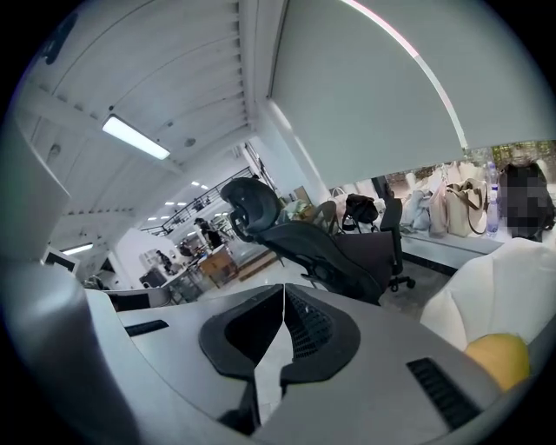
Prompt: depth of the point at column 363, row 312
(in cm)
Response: 6

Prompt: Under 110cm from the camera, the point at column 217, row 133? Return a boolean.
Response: false

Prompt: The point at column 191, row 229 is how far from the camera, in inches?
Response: 129

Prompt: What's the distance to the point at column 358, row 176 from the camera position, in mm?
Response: 1237

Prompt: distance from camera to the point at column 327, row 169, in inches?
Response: 66

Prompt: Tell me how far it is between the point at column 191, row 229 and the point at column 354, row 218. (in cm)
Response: 394

